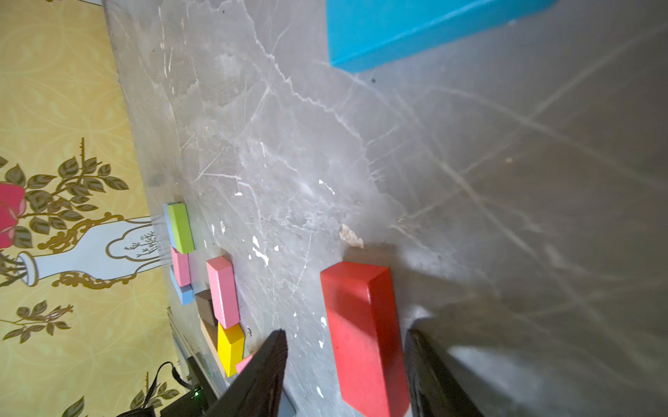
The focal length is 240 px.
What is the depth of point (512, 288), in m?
0.069
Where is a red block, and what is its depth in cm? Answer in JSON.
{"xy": [358, 300], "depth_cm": 9.2}
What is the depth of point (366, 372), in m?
0.096
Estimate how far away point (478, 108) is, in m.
0.067
